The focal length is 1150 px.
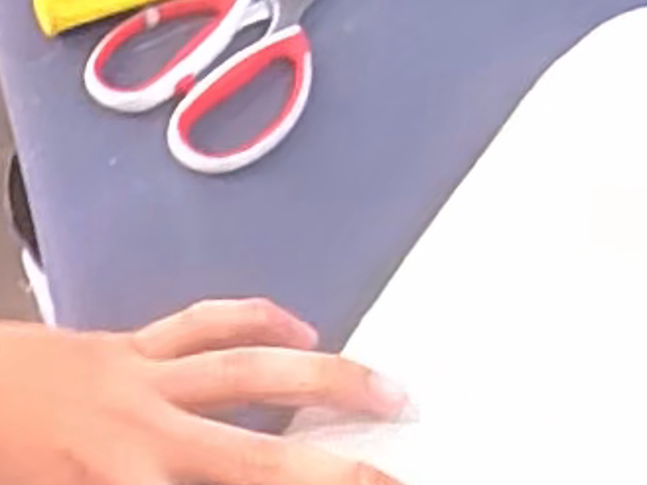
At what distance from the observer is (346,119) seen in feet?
1.873

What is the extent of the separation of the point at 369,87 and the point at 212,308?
19.3 centimetres

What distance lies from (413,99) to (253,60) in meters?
0.083

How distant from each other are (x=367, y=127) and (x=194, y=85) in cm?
8.8

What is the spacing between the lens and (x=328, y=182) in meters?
0.553

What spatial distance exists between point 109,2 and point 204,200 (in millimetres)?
115

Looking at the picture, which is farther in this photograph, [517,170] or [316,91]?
[316,91]

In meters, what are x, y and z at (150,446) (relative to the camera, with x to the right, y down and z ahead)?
(-0.059, 0.070, 0.393)

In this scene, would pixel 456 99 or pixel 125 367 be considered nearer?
pixel 125 367

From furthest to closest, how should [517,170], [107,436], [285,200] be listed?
[285,200] > [517,170] > [107,436]

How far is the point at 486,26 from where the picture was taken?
612 mm

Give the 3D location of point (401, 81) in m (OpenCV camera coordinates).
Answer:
(0.038, -0.081, 0.589)

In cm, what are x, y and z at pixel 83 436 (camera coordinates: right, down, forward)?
(-8.2, 6.7, 38.9)

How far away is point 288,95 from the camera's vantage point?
0.558 meters

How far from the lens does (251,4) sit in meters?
0.589

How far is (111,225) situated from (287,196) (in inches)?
3.31

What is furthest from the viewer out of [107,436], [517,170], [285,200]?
[285,200]

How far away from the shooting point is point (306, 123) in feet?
1.826

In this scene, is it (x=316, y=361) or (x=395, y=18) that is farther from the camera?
(x=395, y=18)

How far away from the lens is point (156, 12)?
0.577 m

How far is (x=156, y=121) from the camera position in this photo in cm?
54.2

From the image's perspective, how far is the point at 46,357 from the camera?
41.5 cm

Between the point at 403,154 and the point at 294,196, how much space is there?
62 mm
